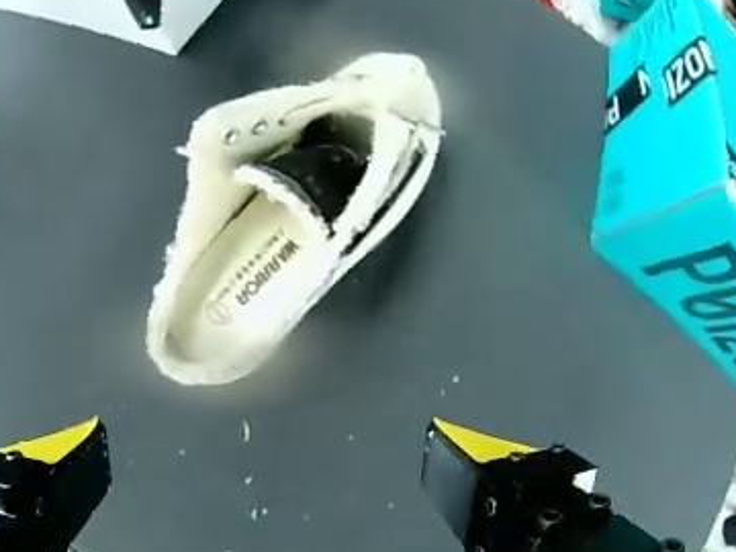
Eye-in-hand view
Query: Let me know the depth of the spot at 354,393.
Result: 28.0 cm.
Query: Need the closer of the spot at 78,97 and the spot at 50,375 to the camera.
Result: The spot at 50,375.
Query: Tell me how far into the scene the spot at 387,436 sits, measured from the camera.
Result: 28.0 cm.
Query: Tell me which of the spot at 297,78 and the spot at 144,409 is more distant from the lens.
Result: The spot at 297,78.
Query: What depth would a depth sensor at the camera report for the spot at 319,305?
Result: 28.5 cm.
Query: What is the direct line distance between the spot at 387,436 and the spot at 144,409?
Result: 16.5 cm.
